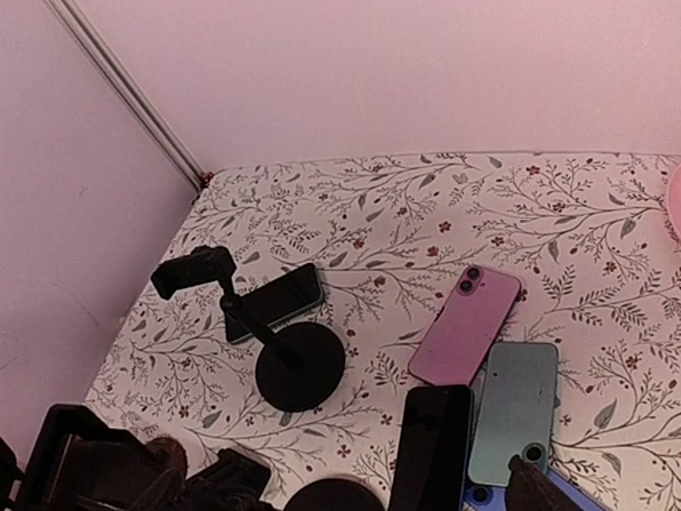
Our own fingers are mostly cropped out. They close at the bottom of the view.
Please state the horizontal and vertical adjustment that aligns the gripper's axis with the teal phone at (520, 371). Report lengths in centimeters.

16.7 right, then 17.9 down

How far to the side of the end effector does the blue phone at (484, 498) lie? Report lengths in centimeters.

12.2 right

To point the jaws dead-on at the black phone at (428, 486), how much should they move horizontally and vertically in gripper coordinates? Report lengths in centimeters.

7.4 right, then 25.2 down

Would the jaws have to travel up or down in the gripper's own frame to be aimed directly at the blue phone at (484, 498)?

down

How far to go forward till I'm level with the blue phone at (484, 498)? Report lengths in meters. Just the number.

0.167

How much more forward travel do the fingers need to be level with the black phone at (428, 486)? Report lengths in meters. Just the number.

0.188

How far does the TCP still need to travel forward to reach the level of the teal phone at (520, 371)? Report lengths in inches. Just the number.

10.2

